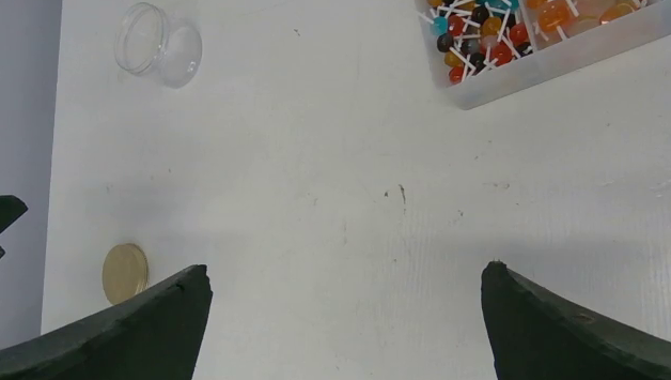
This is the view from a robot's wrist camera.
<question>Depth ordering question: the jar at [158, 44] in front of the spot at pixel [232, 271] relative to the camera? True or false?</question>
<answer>False</answer>
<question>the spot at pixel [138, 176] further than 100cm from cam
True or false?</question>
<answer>False</answer>
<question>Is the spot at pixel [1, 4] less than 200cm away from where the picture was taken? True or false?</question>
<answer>True</answer>
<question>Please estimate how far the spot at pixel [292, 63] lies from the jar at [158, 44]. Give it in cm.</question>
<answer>23.1cm</answer>
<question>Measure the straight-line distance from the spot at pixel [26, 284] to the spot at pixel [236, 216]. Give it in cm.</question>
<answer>47.2cm</answer>
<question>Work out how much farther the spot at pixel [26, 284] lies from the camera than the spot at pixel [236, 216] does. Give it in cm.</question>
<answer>23.2cm</answer>
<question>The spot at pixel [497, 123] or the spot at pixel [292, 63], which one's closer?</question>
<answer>The spot at pixel [497, 123]</answer>
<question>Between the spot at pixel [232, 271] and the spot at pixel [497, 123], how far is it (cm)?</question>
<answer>31.6cm</answer>
